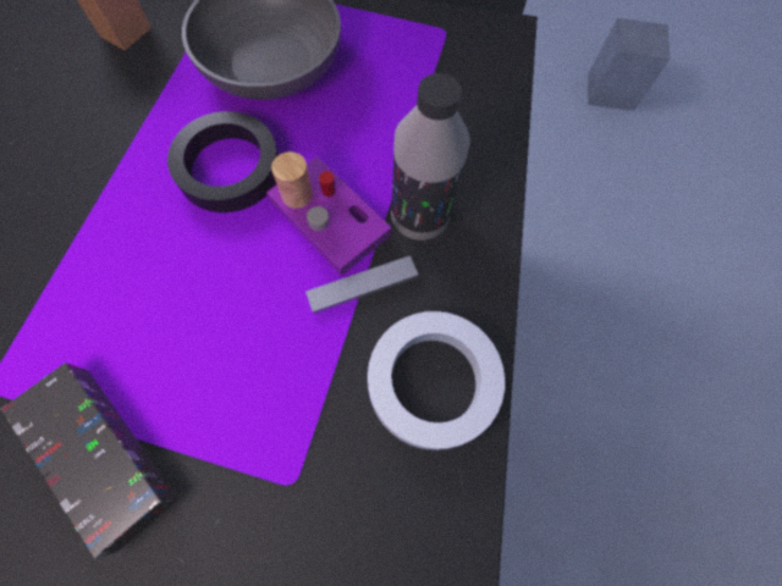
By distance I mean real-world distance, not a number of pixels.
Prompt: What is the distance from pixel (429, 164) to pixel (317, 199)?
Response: Approximately 5.7 inches.

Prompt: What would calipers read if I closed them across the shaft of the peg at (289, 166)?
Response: Approximately 1.2 inches.

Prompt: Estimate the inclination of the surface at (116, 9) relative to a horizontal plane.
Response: Approximately 90°.

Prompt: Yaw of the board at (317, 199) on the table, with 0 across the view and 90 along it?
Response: Approximately 47°.

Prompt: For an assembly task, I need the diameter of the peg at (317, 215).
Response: Approximately 0.8 inches.

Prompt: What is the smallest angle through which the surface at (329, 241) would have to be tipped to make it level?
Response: Approximately 0°.

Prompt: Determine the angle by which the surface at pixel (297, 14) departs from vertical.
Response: Approximately 49°.

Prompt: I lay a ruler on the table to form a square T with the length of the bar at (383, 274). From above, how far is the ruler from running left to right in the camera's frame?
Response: Approximately 66°.

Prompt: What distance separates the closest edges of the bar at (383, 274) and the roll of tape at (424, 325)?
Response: Approximately 1.6 inches.

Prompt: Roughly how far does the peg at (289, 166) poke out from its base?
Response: Approximately 1.8 inches.

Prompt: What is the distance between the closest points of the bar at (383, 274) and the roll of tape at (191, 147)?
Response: Approximately 4.4 inches.

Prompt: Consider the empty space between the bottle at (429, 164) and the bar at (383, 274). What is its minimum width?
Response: Approximately 0.9 inches.

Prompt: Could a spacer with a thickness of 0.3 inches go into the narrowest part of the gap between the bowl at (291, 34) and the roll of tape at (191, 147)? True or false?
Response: True.

